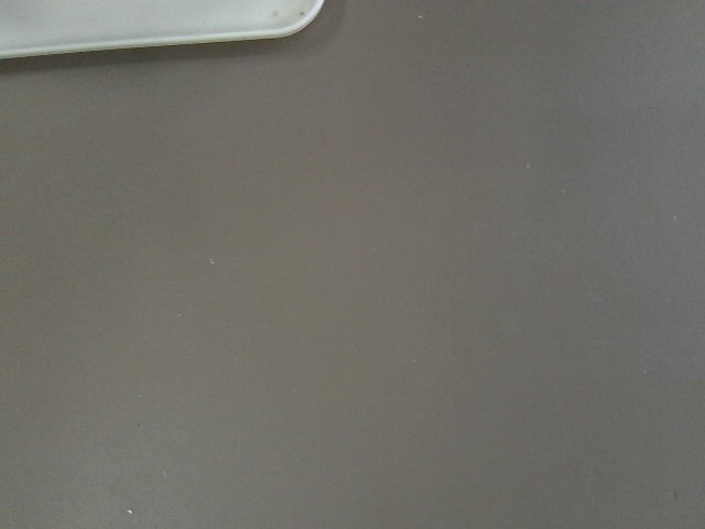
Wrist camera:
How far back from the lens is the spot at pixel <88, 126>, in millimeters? 333 mm
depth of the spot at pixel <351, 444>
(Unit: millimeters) 335 mm
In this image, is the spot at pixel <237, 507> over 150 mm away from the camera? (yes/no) yes
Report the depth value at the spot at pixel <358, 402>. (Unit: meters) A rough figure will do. 0.33 m
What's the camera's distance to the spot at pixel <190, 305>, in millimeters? 336 mm
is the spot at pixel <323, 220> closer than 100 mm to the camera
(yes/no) no
